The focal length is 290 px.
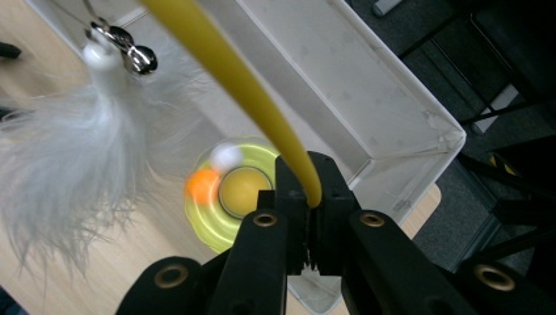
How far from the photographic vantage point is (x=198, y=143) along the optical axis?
0.46 meters

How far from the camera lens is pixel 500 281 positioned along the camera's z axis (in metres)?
0.06

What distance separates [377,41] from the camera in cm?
34.8

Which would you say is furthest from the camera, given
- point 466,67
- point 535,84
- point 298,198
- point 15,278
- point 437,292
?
point 466,67

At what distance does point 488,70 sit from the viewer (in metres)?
1.44

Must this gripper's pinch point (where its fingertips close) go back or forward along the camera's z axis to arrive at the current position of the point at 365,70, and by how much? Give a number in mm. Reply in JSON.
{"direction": "forward", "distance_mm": 291}

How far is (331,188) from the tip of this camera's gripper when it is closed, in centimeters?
2.9

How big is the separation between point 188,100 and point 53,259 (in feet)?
0.97

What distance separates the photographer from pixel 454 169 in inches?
50.56

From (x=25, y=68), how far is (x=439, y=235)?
1415 mm

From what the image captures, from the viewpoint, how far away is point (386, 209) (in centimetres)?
34.5

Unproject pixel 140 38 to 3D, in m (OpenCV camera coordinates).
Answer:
(-0.223, -0.194, 0.463)

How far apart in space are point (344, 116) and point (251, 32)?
0.736 ft

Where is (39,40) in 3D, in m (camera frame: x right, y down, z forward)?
(-0.364, -0.180, 0.434)

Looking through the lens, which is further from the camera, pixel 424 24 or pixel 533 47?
pixel 424 24

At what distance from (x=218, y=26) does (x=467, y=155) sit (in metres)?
1.32

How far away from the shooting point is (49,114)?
38.8cm

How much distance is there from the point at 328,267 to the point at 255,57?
0.47 metres

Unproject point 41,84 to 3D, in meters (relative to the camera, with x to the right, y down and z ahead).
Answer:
(-0.355, -0.109, 0.425)

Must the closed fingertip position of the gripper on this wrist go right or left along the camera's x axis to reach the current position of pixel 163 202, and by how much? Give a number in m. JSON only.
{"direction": "left", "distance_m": 0.184}

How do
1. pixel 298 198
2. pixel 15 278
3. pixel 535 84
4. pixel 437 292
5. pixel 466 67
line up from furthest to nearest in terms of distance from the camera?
pixel 466 67
pixel 535 84
pixel 15 278
pixel 298 198
pixel 437 292

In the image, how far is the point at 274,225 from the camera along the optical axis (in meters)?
0.07

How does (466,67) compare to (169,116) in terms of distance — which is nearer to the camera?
(169,116)

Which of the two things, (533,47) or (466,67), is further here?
(466,67)

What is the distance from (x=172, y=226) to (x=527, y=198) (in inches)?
61.60

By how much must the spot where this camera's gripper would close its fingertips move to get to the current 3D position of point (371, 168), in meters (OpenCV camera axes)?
(0.159, 0.014, 0.397)

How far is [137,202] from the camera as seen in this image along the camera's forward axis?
426mm
